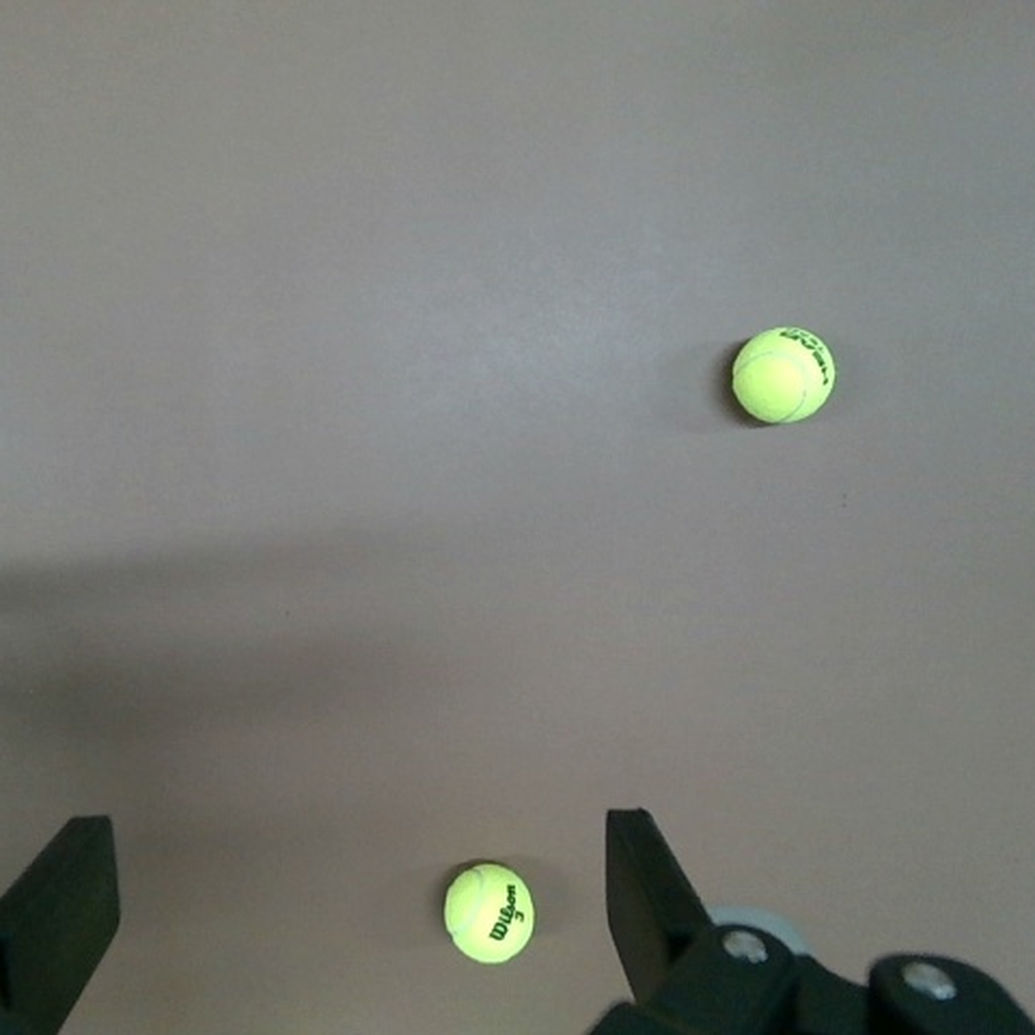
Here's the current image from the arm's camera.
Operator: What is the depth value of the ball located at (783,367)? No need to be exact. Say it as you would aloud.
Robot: Twenty-two inches.
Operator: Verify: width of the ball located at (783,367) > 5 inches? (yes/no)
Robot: No.
